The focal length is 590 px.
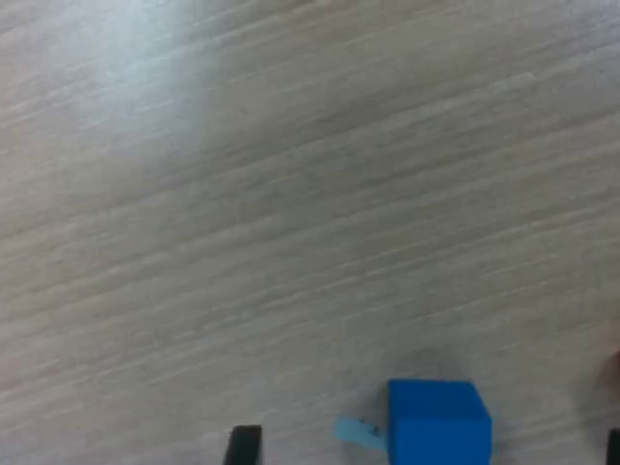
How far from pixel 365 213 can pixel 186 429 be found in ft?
0.30

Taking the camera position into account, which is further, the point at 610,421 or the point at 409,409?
the point at 610,421

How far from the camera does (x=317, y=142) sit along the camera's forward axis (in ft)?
0.57

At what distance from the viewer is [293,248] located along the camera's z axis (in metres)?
0.18

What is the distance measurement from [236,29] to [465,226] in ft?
0.28

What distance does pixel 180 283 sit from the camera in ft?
0.60

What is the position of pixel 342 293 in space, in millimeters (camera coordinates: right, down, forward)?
(10, 18, 180)

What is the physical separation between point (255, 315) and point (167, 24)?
3.51 inches

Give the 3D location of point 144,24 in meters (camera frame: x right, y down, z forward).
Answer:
(-0.047, -0.060, 0.170)

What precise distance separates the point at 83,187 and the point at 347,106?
83 mm

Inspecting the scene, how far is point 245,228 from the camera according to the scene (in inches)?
7.04

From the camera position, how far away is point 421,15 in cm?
16.5

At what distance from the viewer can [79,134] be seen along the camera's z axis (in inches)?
6.96

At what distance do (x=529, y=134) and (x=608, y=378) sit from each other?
78 mm

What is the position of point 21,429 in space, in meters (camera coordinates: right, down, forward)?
(-0.093, 0.064, 0.195)

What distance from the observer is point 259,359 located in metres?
0.19

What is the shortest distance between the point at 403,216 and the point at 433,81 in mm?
39

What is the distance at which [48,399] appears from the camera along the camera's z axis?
0.19 m

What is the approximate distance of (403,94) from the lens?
6.67 inches
